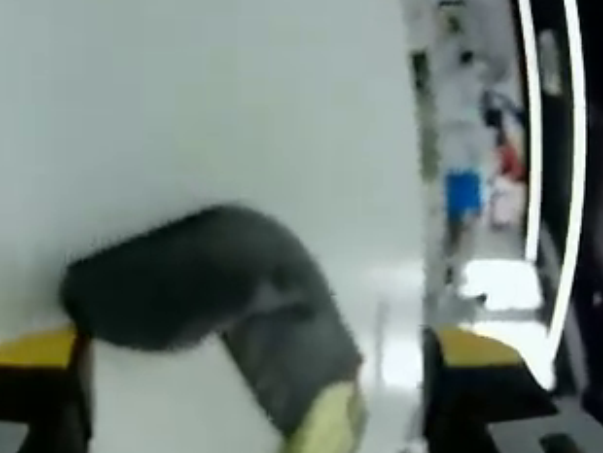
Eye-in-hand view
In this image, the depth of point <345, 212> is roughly 44.4 cm.
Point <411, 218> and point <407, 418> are 68.5 cm apart.
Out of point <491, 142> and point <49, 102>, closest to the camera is point <49, 102>.
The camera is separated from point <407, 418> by 118.6 cm.
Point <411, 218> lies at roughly 93.2 cm from the camera.
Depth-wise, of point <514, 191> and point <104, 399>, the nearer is point <104, 399>.
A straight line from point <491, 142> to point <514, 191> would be 342.3 cm long.
